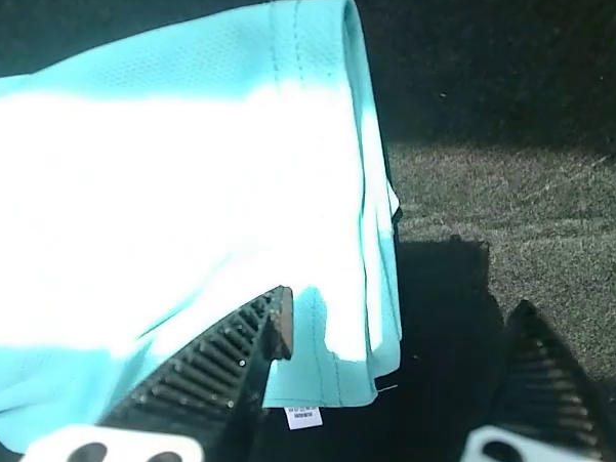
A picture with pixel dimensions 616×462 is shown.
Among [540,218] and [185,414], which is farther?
[540,218]

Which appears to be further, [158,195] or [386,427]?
[386,427]

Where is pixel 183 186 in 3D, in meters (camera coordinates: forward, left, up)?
(0.157, 0.042, 0.015)

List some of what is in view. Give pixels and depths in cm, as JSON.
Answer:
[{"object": "teal shirt", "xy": [183, 182], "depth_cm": 15.6}]

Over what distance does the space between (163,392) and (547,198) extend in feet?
0.485

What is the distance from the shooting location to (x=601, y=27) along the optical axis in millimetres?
150

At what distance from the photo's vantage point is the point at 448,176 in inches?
6.73

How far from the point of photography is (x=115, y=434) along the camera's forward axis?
7.6 cm

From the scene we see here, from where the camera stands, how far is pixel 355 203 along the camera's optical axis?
144 mm

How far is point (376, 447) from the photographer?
8.53 inches

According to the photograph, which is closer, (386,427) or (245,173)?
(245,173)

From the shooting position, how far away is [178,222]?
0.529 feet

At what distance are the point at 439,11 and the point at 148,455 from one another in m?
0.149

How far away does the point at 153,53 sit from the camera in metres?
0.143

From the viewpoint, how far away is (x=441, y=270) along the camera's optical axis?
0.184 m

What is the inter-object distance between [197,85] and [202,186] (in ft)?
0.107

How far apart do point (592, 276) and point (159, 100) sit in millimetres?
171

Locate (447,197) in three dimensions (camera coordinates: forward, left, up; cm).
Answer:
(17.4, -5.2, 1.3)
